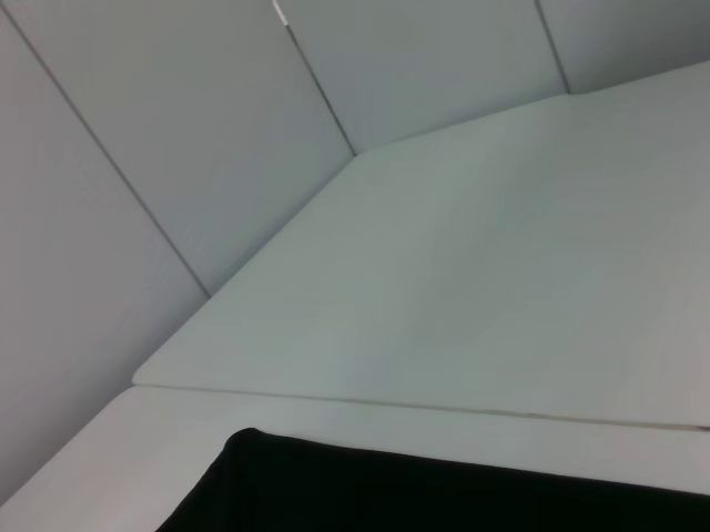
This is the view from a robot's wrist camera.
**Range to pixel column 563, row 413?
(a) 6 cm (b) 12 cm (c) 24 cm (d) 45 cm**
d

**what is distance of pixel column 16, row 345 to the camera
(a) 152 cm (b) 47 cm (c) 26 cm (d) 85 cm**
d

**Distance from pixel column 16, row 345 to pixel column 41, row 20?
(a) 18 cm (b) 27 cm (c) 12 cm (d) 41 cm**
d

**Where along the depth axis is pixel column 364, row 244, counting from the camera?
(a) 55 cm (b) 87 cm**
b

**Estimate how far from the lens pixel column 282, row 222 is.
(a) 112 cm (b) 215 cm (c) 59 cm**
a

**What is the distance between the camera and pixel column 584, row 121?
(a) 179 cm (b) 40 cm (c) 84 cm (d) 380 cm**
c

